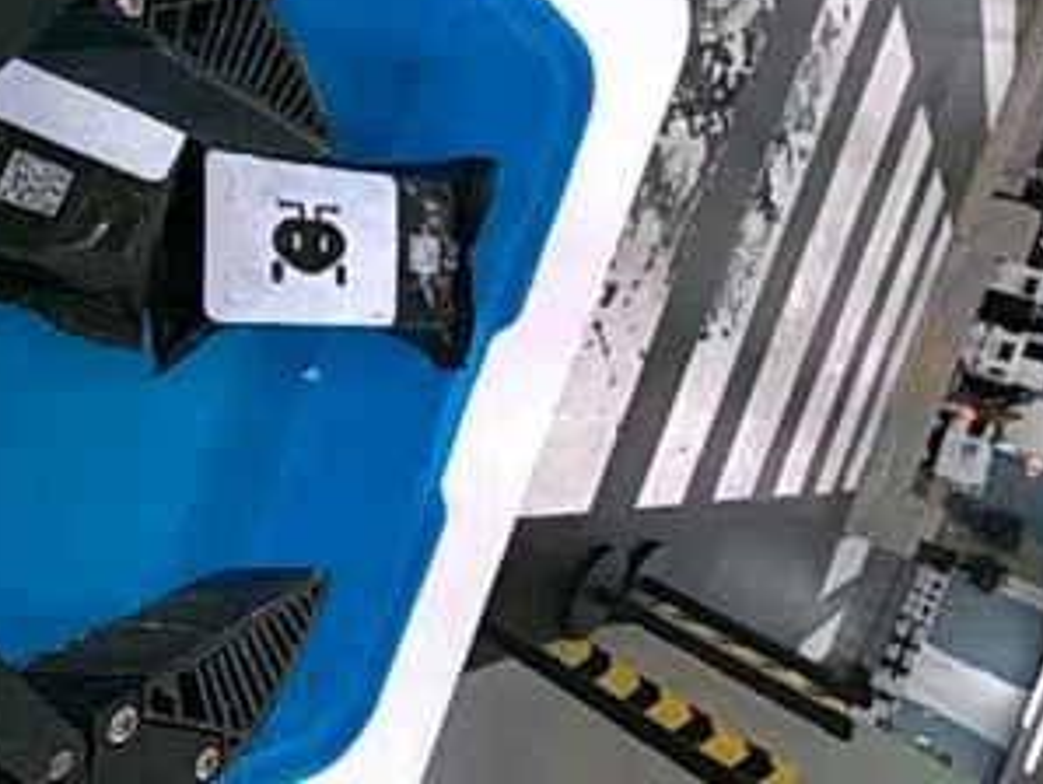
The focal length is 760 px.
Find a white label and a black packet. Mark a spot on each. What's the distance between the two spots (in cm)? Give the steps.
White label: pixel (299, 218), depth ≈ 25.4 cm
Black packet: pixel (68, 215), depth ≈ 20.9 cm
Gap in the image plane ≈ 4.8 cm
Depth gap = 25.4 − 20.9 = 4.5 cm
Total distance = √(gap in the image plane² + depth gap²) = √(4.8² + 4.5²) = 6.6 cm
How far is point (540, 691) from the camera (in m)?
2.42
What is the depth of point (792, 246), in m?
3.06
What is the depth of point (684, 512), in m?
3.03
